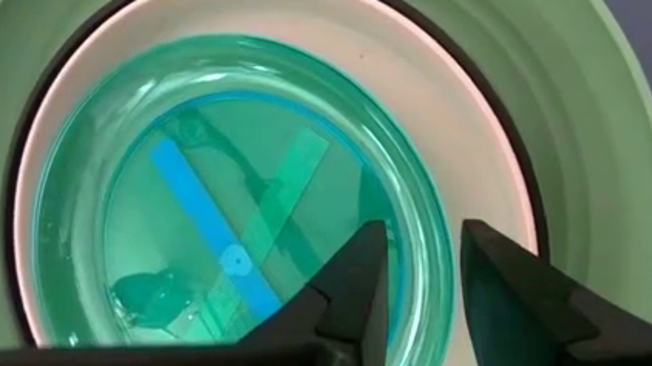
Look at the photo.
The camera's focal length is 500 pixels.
Need to know the nearer one: the surface at (311, 297) or the surface at (176, 213). The surface at (311, 297)
distance the surface at (603, 237) and the surface at (311, 297)
Give it in millimeters. Roughly is fine. Write numbers in words. One hundred seven millimetres
Do you think the surface at (334, 277) or the surface at (74, 10) is closer to the camera? The surface at (334, 277)
How far off is the surface at (510, 155) from whoever took this picture? Give it in millimeters. Roughly is fine. Write numbers in words. One hundred thirty-two millimetres
Guess how far the surface at (427, 283) is from the lens. Give it in millimeters. Roughly is fine. Write numbers in words. One hundred fifty-four millimetres
